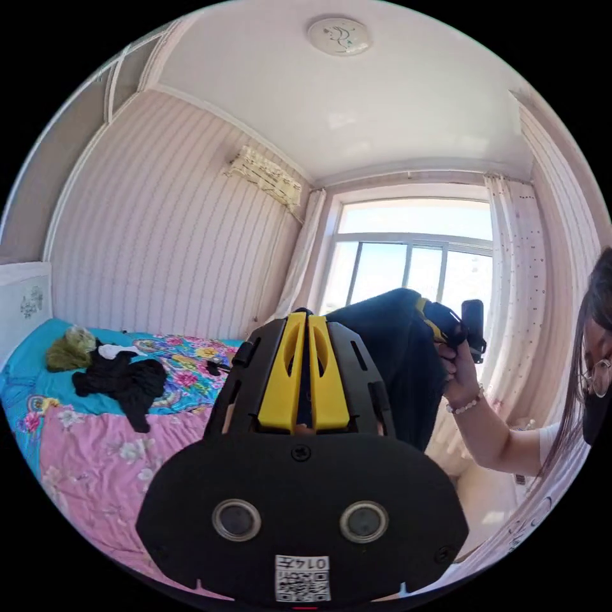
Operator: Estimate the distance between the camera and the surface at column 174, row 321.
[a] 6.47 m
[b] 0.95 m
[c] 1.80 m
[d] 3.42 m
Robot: c
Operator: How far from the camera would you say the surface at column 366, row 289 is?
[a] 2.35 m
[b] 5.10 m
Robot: a
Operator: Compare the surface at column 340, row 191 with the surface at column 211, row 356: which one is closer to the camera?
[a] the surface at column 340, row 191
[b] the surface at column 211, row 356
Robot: b
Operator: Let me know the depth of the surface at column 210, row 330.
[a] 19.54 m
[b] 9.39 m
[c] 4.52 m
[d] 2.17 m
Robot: d
